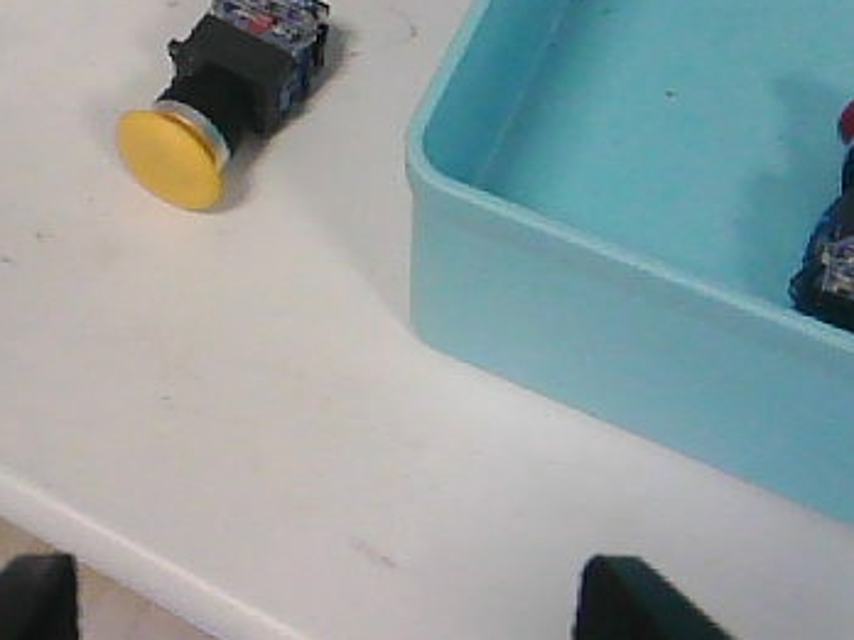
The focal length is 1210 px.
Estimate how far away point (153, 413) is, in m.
0.363
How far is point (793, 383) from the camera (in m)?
0.294
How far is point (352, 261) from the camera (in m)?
0.387
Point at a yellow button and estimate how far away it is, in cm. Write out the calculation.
Pixel: (170, 158)
Opposite edges: (121, 119), (222, 198)
Span in pixels = sqrt((222 - 121)**2 + (198 - 119)**2) = 128 px
True span ~ 3.9 cm
Depth = focal length * true span / span in pixels = 1210 * 3.9 / 128 = 36.9 cm
